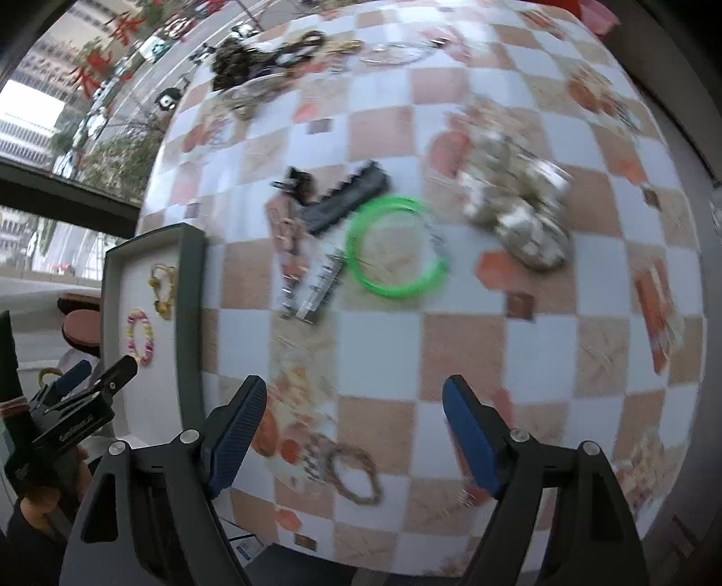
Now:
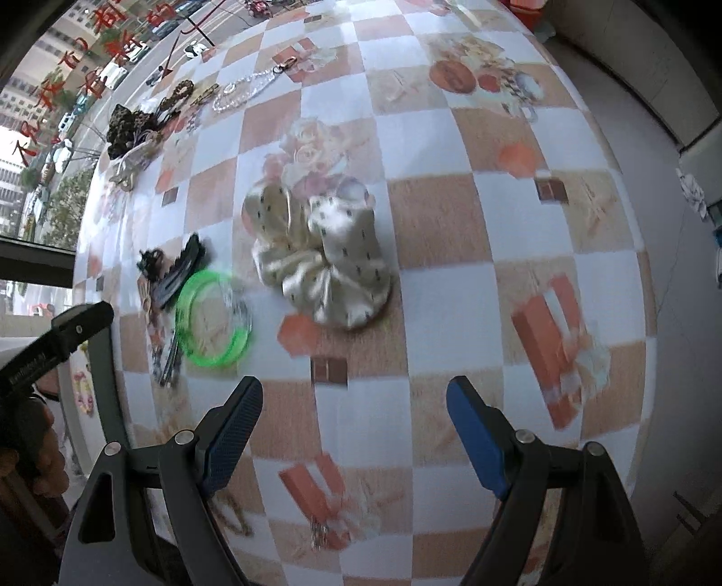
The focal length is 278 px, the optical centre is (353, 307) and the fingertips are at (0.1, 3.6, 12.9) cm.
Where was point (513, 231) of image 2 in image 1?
[632, 220]
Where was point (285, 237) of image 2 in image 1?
[501, 180]
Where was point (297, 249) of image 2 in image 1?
[508, 193]
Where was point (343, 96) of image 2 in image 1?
[507, 85]
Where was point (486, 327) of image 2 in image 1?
[621, 285]
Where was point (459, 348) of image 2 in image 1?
[607, 298]
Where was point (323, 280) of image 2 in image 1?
[536, 223]
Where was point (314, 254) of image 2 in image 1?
[522, 201]
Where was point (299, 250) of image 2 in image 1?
[510, 195]
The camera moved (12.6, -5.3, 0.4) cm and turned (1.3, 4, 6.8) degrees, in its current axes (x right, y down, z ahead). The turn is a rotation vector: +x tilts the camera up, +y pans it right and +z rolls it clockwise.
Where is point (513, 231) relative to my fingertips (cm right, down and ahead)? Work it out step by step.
Match in image 1: (632, 220)
Lens distortion: too large to triangulate
Estimated depth ≈ 15.8 cm
Right of the camera ≈ 10.6 cm
Down from the camera ≈ -5.1 cm
From the fingertips = (right, down, depth) − fingertips = (10.6, -5.1, 15.8) − (0.1, 3.6, 12.9) = (10.5, -8.7, 2.9) cm
Between the fingers? no
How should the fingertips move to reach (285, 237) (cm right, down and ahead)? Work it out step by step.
Match in image 1: (501, 180)
Lens distortion: too large to triangulate
Estimated depth ≈ 16.4 cm
Right of the camera ≈ -4.2 cm
Down from the camera ≈ -4.3 cm
From the fingertips = (right, down, depth) − fingertips = (-4.2, -4.3, 16.4) − (0.1, 3.6, 12.9) = (-4.3, -7.9, 3.5) cm
Between the fingers? no
